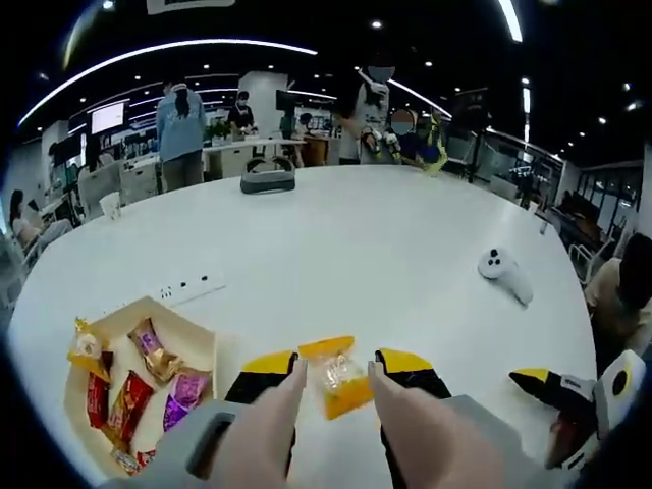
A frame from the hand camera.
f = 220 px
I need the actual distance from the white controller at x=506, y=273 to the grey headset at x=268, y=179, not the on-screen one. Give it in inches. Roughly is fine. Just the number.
24

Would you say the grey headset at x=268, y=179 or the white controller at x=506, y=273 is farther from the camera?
grey headset

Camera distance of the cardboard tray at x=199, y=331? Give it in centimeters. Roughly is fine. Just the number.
16

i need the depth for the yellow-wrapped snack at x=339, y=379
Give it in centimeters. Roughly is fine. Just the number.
15

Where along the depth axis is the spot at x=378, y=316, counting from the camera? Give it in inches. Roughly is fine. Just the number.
9

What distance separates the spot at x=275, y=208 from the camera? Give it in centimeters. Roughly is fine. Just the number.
49

